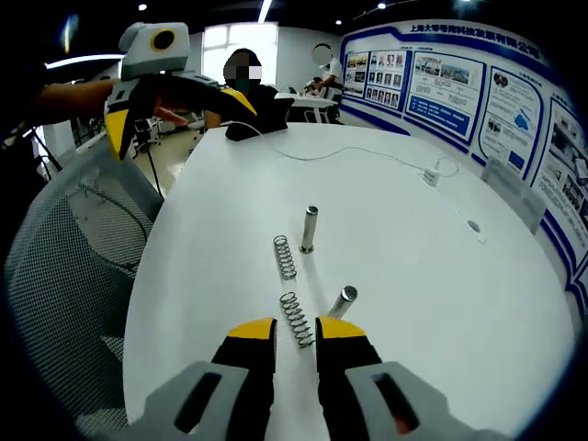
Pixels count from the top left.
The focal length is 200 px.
Give me the range from the camera to the spot at pixel (320, 197).
roughly 30.9 centimetres
Need the farther of the spot at pixel (227, 310) and the spot at pixel (383, 286) from the camera.
the spot at pixel (383, 286)
distance the spot at pixel (354, 96) and the spot at pixel (433, 260)
roughly 427.5 centimetres
So how far is the spot at pixel (187, 166) from the spot at pixel (383, 286)?
roughly 45.0 centimetres
How far does the spot at pixel (418, 237) lie from the point of view of this shot?
roughly 25.4 centimetres
Estimate the camera's range to the spot at pixel (433, 260).
roughly 22.1 centimetres
Please tell me whether the spot at pixel (187, 166) or the spot at pixel (354, 96) is farther from the camera.
the spot at pixel (354, 96)
Straight-line distance, the spot at pixel (418, 237) to the spot at pixel (227, 310)?
roughly 27.4 centimetres
